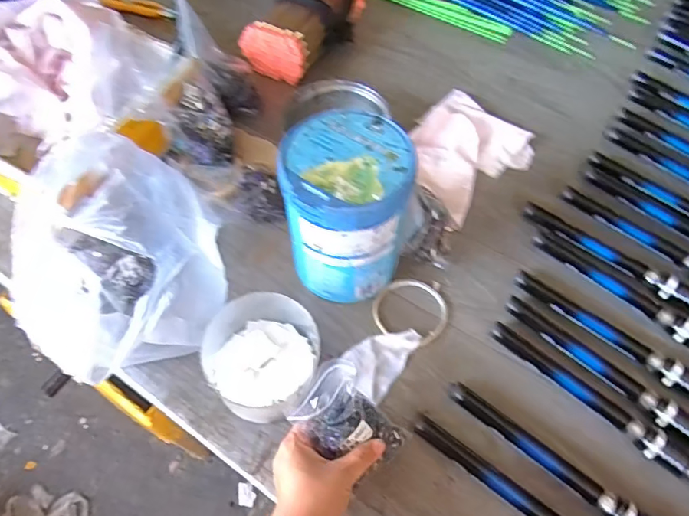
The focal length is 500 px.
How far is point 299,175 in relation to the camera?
0.454 m

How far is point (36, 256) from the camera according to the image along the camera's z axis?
54.6 centimetres

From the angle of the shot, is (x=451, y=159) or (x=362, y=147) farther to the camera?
(x=451, y=159)

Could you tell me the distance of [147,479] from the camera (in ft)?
3.929

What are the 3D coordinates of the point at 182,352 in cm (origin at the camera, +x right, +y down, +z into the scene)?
(-18.2, 10.6, 55.5)

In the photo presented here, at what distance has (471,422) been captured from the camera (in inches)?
20.63

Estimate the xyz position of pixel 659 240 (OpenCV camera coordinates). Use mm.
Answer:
(372, -21, 613)

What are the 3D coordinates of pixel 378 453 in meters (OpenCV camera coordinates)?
(0.030, 0.176, 0.459)

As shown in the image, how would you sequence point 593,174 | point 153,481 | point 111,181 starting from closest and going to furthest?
point 111,181 < point 593,174 < point 153,481

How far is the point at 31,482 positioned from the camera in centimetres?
118.9

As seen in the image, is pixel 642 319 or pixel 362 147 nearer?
pixel 362 147

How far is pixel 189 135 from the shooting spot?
2.112ft

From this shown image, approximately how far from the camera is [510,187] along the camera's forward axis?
666 millimetres

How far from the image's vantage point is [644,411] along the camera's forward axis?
515mm

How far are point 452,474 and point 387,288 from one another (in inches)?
8.25

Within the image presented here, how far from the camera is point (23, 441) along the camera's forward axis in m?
1.233

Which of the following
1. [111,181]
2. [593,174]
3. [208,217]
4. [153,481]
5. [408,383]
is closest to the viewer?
[111,181]

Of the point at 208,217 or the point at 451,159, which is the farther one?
the point at 451,159

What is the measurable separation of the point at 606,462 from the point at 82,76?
77.3 centimetres

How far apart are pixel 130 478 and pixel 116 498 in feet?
0.160

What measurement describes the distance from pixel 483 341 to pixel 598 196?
26.0cm

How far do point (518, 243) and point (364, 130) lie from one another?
25.7cm

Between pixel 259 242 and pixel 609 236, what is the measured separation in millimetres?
426
